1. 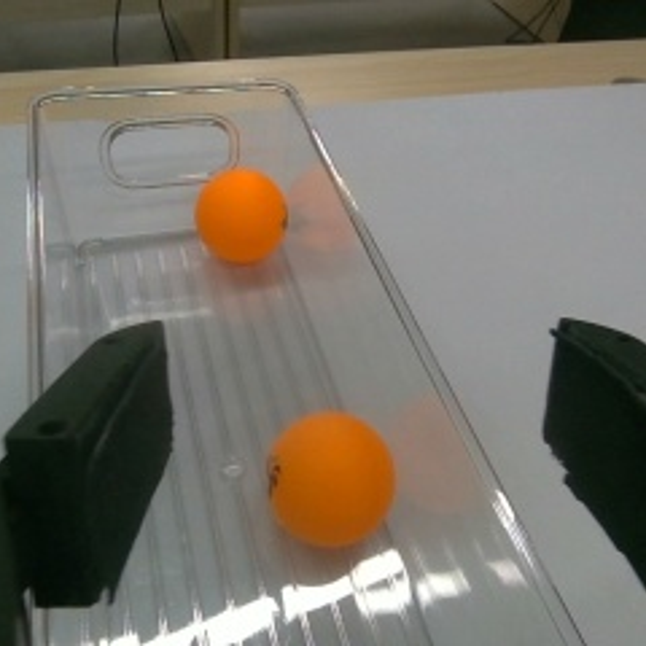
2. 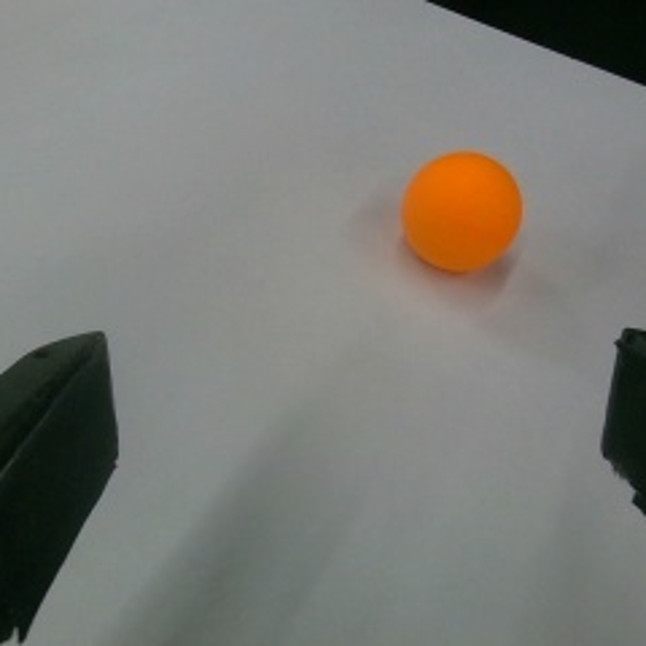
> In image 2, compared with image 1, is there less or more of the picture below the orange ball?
more
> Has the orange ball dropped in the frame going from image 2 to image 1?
yes
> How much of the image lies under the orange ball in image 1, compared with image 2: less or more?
less
